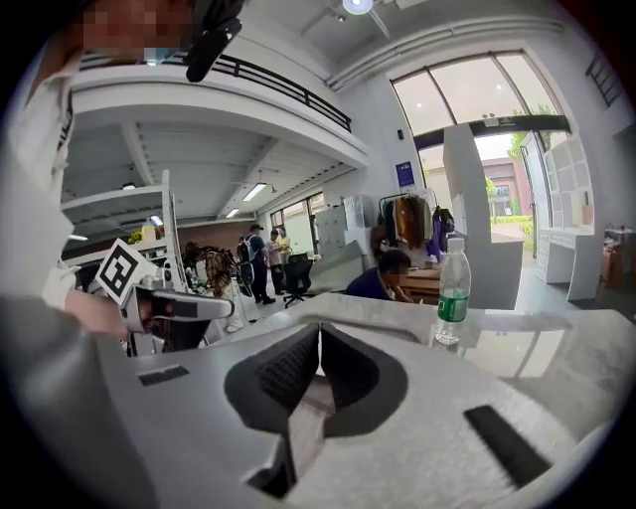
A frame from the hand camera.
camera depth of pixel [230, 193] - 373.1 cm
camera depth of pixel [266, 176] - 335.9 cm
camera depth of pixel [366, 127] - 280.9 cm
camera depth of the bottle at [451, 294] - 23.2 cm
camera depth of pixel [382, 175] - 283.4 cm
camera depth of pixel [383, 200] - 275.2 cm
